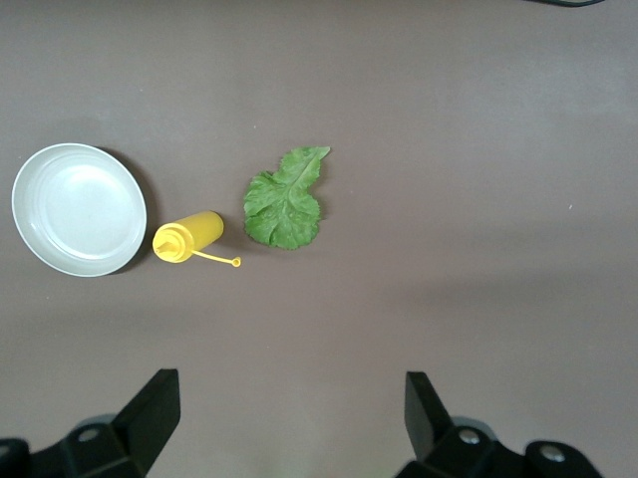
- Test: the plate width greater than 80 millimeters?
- yes
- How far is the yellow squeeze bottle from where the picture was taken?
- approximately 445 millimeters
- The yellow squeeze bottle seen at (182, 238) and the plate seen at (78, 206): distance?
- approximately 252 millimeters
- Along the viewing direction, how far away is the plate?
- approximately 579 millimeters
